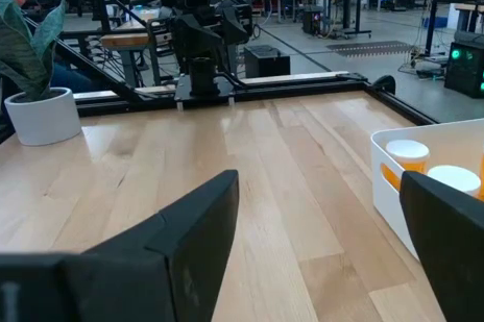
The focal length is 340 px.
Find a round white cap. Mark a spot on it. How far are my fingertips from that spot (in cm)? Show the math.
Where the fingertips would meet: pixel (320, 188), depth ≈ 10.9 cm
Round white cap: pixel (408, 150), depth ≈ 35.6 cm
Forward = object depth − fingertip depth = 35.6 − 10.9 = 24.7 cm
Right of the fingertips ≈ 11.8 cm
Down from the fingertips ≈ 0.1 cm
Straight-line distance = √(forward² + right² + down²) = √(24.7² + 11.8² + 0.1²) = 27.4 cm
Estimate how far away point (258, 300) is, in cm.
27.5
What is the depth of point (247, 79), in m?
0.843
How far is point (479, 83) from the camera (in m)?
2.987
